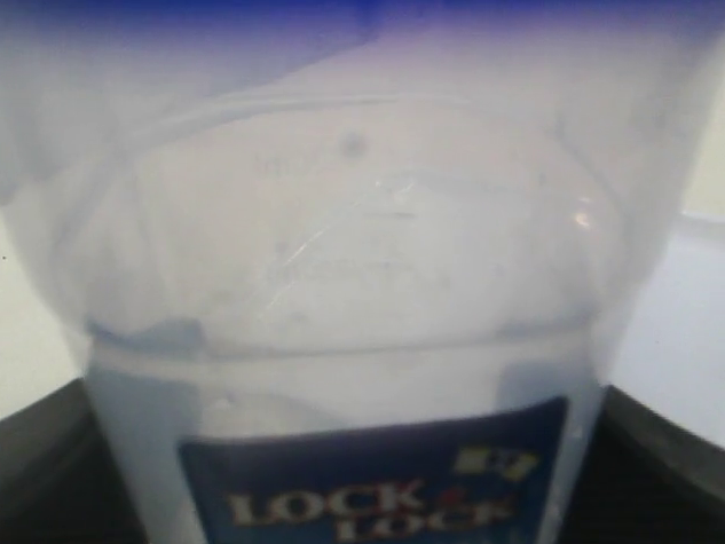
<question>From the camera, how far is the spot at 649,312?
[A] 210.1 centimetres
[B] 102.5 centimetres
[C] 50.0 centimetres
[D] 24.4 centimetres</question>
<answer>D</answer>
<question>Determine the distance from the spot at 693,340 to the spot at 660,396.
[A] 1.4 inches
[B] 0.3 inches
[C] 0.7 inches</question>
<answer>A</answer>
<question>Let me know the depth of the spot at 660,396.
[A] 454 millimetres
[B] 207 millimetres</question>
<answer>B</answer>
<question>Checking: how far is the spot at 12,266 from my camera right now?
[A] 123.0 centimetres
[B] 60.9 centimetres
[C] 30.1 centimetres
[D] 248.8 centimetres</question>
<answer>C</answer>
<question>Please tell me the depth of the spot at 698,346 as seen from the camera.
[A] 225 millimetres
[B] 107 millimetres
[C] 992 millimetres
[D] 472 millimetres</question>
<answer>A</answer>
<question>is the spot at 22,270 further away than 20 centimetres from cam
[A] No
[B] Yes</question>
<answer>B</answer>
